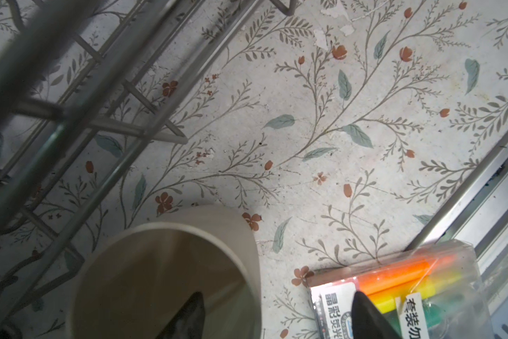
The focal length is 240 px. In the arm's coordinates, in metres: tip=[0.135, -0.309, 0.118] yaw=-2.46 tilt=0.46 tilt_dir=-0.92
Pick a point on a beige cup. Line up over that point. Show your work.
Beige cup: pixel (110, 333)
Spot straight below the gripper: (272, 234)
Error right in the picture ≈ -0.077 m
Error up in the picture ≈ -0.019 m
Picture right, in the arm's axes = (cos(yaw), sin(yaw)) = (cos(-2.46), sin(-2.46)) = (-0.777, -0.630)
Picture up, in the arm's axes = (-sin(yaw), cos(yaw)) = (0.630, -0.777)
Move = error right × picture right + error up × picture up = -0.077 × (-0.777, -0.630) + (-0.019) × (0.630, -0.777) = (0.048, 0.063) m
New position = tip + move = (0.135, -0.309) + (0.048, 0.063) = (0.183, -0.246) m
Length of the move = √(0.048² + 0.063²) = 0.079 m
Lined up to begin with (within 0.02 m)? 0.079 ≥ 0.02, so no
